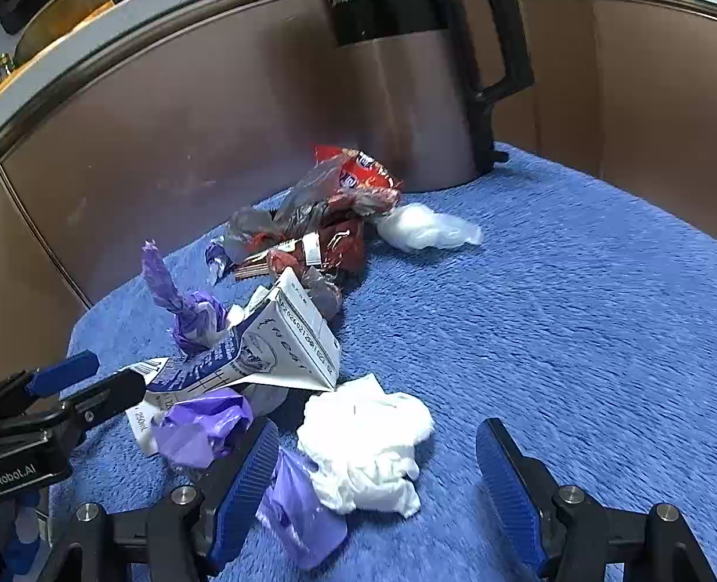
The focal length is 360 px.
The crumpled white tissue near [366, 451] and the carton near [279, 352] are 6 centimeters apart.
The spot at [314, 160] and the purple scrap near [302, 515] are 44 centimeters apart.
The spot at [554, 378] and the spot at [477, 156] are 25 centimeters apart.
